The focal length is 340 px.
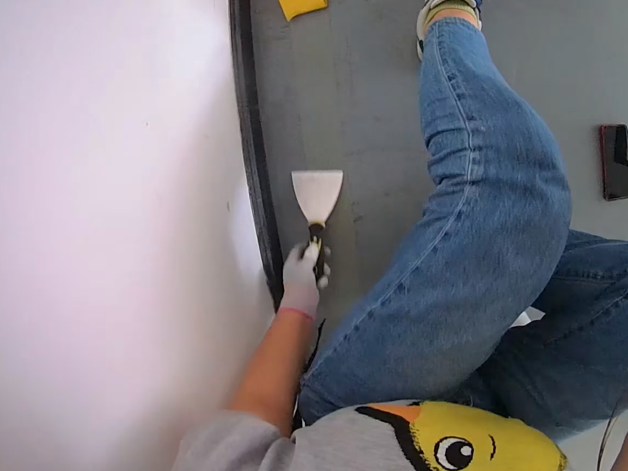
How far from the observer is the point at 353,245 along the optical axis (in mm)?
647

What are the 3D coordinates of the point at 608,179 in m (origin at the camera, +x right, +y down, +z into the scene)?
(0.576, -0.128, 0.468)

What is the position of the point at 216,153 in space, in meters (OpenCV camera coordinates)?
(-0.147, -0.124, 0.478)

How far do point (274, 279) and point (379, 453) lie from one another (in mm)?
465

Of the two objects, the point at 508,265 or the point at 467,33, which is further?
the point at 467,33

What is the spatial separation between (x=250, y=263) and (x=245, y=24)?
1.471ft

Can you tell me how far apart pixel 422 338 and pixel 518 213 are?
0.14 meters

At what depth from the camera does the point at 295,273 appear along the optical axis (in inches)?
22.83

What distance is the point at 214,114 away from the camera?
471mm

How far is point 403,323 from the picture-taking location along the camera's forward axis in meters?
0.28

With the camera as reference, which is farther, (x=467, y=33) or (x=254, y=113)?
(x=254, y=113)

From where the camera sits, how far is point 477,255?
234 millimetres

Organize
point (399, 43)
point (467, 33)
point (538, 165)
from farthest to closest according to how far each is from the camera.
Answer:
1. point (399, 43)
2. point (467, 33)
3. point (538, 165)

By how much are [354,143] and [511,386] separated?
46.9 cm

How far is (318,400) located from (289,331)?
5.09 inches

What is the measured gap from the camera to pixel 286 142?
62.3 cm

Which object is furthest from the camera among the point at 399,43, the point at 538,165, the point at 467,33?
the point at 399,43

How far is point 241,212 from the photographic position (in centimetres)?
55.4

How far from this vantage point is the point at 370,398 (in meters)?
0.33

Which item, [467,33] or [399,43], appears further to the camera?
[399,43]

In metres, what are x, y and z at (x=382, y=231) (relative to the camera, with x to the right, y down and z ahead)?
(0.128, -0.008, 0.625)

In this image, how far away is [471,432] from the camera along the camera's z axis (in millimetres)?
222

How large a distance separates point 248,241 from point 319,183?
0.548 ft
